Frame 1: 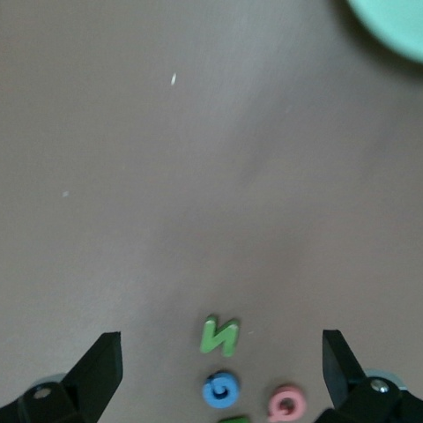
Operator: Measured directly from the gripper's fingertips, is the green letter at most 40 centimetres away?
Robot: yes
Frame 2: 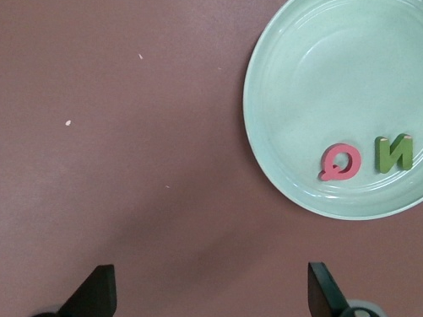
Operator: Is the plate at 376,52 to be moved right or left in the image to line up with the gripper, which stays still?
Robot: left
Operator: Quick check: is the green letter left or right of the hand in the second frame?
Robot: right
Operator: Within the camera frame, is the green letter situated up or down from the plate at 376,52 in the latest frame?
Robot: down
